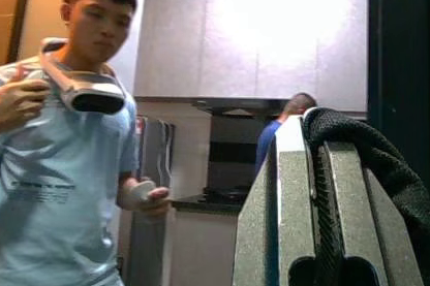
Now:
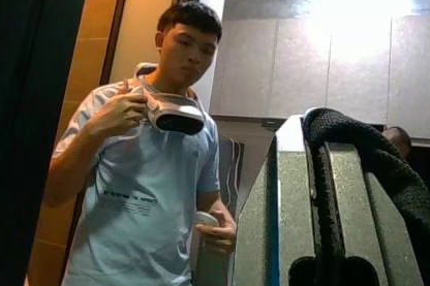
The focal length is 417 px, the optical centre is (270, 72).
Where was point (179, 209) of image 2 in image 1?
[101, 192]
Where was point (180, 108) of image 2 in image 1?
[97, 87]
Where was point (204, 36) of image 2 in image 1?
[117, 7]
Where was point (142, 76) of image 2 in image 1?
[49, 54]
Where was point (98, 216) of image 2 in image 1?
[5, 209]
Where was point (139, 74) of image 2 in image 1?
[45, 51]
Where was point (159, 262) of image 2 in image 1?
[80, 252]
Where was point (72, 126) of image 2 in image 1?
out of view
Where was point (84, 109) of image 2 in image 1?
out of view
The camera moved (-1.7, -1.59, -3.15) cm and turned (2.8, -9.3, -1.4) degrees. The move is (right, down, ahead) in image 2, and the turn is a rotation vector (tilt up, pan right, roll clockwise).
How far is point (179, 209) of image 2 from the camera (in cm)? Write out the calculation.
Same point in image 1: (101, 192)
Lens distortion: small
With the camera's turn undone = (101, 192) rotated by (-2.8, 9.3, 1.4) degrees = (171, 204)
Disparity in x = 171 − 179 = -8 px, too small to triangulate
Depth ≈ 115.8 cm
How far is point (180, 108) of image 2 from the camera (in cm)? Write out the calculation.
Same point in image 1: (97, 87)
Lens distortion: small
With the camera's turn undone = (97, 87) rotated by (-2.8, 9.3, 1.4) degrees = (171, 103)
Disparity in x = 171 − 180 = -9 px, too small to triangulate
Depth ≈ 108.8 cm
